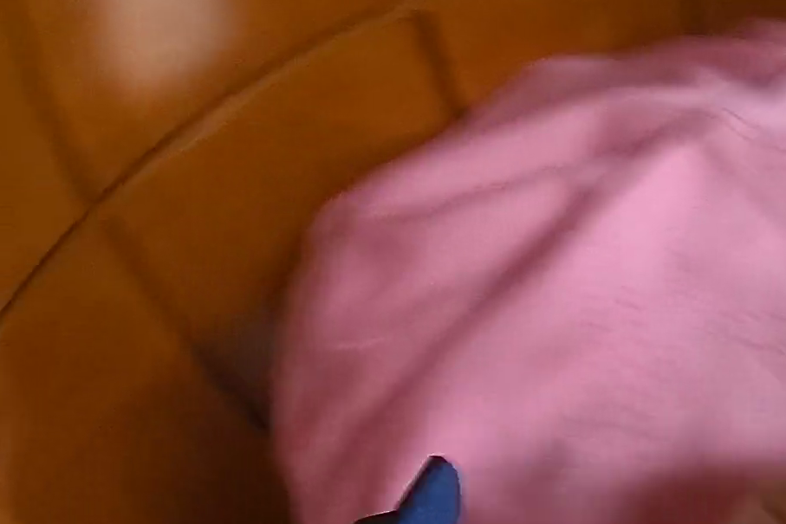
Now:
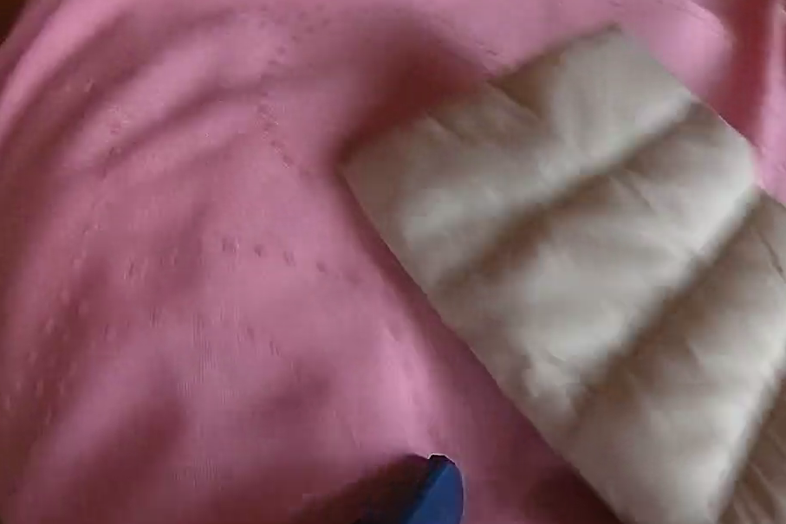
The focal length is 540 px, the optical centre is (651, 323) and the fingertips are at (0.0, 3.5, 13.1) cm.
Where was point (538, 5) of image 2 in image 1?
out of view
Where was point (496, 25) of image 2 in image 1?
[772, 295]
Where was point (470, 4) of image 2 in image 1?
[737, 293]
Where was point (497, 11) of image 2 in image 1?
[765, 283]
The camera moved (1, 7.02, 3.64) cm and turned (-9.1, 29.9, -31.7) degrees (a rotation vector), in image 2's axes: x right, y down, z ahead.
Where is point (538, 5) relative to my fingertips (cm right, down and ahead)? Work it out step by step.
In image 1: out of view, so can't triangulate
Depth ≈ 20.4 cm
Right of the camera ≈ -5.0 cm
Down from the camera ≈ -14.0 cm
From the fingertips = (right, down, depth) - fingertips = (-5.0, -14.0, 20.4) - (0.0, 3.5, 13.1) = (-5.0, -17.5, 7.3) cm
Would the fingertips close on that exact spot? no
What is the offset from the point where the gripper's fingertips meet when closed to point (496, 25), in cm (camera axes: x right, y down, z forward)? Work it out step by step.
In image 1: (772, 295)
Lens distortion: too large to triangulate
Depth ≈ 18.4 cm
Right of the camera ≈ -6.1 cm
Down from the camera ≈ -11.8 cm
From the fingertips = (right, down, depth) - fingertips = (-6.1, -11.8, 18.4) - (0.0, 3.5, 13.1) = (-6.1, -15.3, 5.3) cm
Would the fingertips close on that exact spot? no
